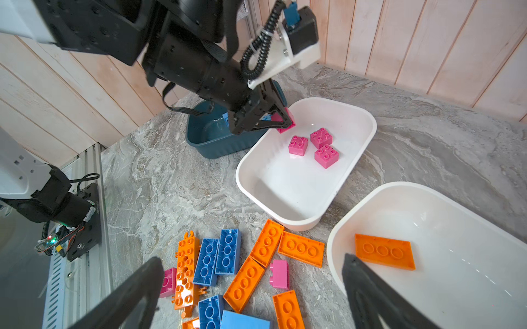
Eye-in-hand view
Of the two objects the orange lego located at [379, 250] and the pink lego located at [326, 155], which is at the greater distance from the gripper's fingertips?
the pink lego

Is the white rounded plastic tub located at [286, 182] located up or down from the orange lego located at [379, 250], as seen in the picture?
up

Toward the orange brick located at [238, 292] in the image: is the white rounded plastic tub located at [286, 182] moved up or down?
down

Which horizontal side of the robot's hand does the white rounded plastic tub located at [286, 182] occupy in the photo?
right

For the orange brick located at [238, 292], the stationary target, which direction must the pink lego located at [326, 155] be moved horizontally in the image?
left

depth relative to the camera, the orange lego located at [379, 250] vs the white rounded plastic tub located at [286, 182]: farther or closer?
closer

